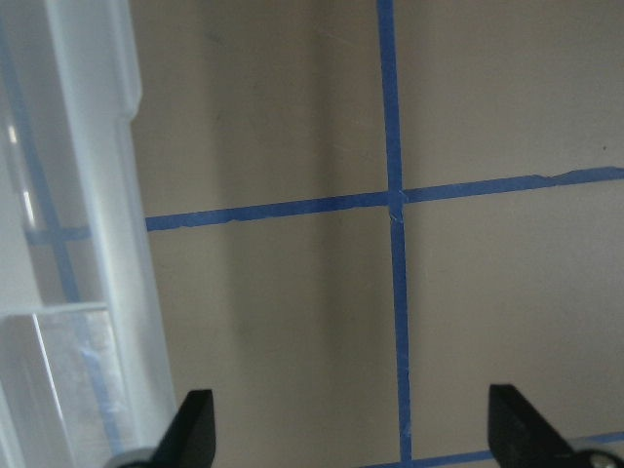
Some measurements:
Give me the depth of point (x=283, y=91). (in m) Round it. That's 0.30 m.
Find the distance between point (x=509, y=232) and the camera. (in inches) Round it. The depth is 13 in.
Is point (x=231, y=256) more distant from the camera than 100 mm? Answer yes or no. yes
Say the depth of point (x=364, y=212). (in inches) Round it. That's 13 in.
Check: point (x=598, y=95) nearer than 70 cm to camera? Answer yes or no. yes
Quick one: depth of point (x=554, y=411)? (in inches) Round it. The camera is 15 in from point (x=554, y=411).
